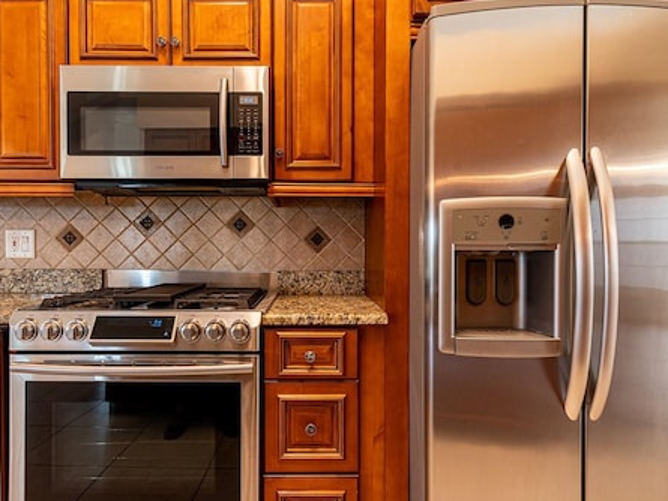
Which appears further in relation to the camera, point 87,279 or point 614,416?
point 87,279

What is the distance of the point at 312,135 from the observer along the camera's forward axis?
2.17 m

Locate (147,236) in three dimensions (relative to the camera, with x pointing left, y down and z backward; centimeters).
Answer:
(77, -6, -246)

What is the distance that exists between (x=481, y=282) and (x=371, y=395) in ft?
1.60

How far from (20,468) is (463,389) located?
4.33 ft

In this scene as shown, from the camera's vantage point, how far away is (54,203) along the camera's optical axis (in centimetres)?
244

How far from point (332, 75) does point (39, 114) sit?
1.04 meters

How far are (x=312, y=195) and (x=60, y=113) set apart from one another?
91 cm

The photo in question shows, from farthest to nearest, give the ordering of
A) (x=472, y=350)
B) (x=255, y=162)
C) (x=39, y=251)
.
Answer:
1. (x=39, y=251)
2. (x=255, y=162)
3. (x=472, y=350)

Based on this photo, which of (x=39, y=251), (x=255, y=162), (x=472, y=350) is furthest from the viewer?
(x=39, y=251)

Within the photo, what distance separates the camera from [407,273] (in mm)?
1840

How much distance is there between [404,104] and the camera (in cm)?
186

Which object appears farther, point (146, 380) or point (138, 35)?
point (138, 35)

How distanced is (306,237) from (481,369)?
3.60ft

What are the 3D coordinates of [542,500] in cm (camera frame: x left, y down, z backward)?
(-54, 65, -159)

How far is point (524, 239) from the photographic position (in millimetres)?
1552

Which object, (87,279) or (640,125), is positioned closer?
(640,125)

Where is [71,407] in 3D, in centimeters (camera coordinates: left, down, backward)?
(79, 47, -176)

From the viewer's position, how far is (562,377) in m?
1.58

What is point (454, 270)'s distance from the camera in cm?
157

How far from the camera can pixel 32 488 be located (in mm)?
1745

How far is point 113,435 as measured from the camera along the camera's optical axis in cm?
176

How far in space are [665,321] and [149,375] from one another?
1.41m
